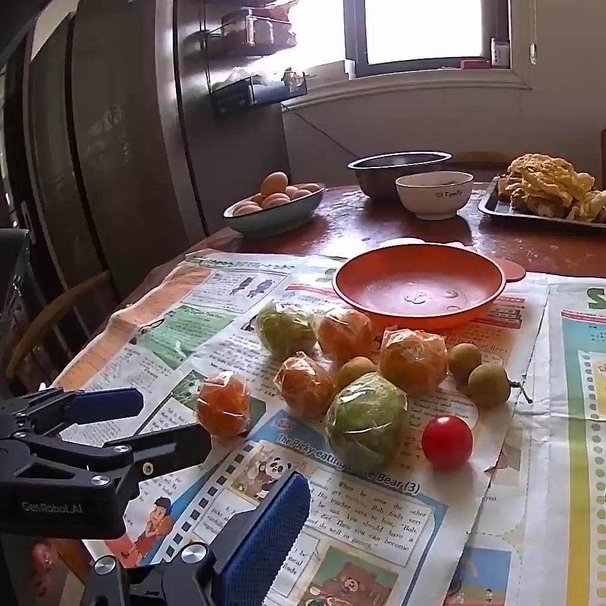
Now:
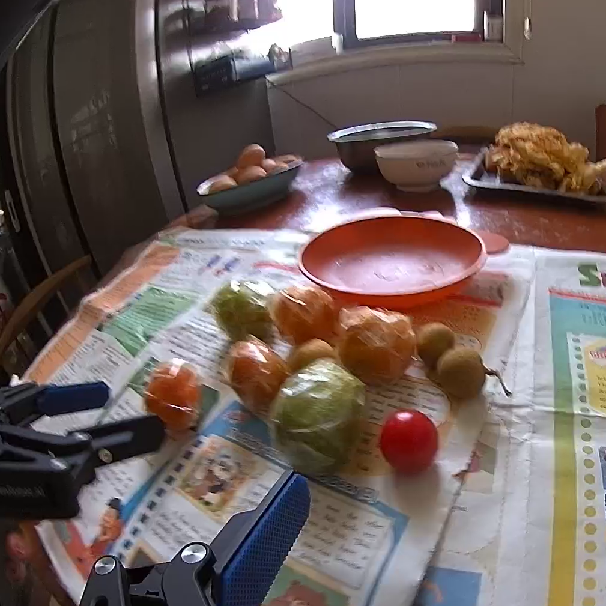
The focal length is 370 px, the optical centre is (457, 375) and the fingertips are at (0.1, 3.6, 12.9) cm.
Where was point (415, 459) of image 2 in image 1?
[453, 457]
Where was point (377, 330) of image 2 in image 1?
[416, 348]
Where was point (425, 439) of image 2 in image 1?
[462, 439]
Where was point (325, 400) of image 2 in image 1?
[375, 406]
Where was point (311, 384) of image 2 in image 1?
[362, 393]
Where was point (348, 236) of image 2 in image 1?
[377, 263]
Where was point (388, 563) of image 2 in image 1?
[430, 545]
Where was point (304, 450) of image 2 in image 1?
[359, 449]
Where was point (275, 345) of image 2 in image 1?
[319, 361]
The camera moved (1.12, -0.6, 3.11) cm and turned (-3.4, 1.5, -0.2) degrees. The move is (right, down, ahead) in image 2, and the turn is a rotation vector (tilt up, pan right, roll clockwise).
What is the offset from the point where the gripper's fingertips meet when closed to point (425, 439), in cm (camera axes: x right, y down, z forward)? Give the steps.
Match in image 1: (462, 439)
Lens distortion: small
Without the rotation = (462, 439) rotated by (3.4, -1.5, 0.2) degrees = (452, 417)
Shift in x = 452 − 425 = 27 px
Pixels from centre = 452 − 457 = -5 px
Depth = (focal length × move right − pixels from centre × move ahead) ÷ shift = (370 × 1.12 − (-5) × 3.11) ÷ 27 = (414.4 − (-15.55)) ÷ 27 = 429.95 ÷ 27 = 15.9 cm
Right of the camera = (x − centre x) × depth ÷ focal length = (425 − 457) × 15.9 ÷ 370 = -1.4 cm
Down from the camera = (y − centre y) × depth ÷ focal length = (439 − 375) × 15.9 ÷ 370 = 2.8 cm
From the fingertips = (right, down, depth) − fingertips = (-1.4, 2.8, 15.9) − (0.1, 3.6, 12.9) = (-1.5, -0.8, 3.0) cm
Between the fingers? no
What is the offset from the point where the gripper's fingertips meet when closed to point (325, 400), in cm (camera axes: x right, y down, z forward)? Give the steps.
Match in image 1: (375, 406)
Lens distortion: too large to triangulate
Depth by eye ≈ 15.2 cm
Right of the camera ≈ -5.7 cm
Down from the camera ≈ 1.1 cm
From the fingertips = (right, down, depth) − fingertips = (-5.7, 1.1, 15.2) − (0.1, 3.6, 12.9) = (-5.8, -2.5, 2.3) cm
Between the fingers? no
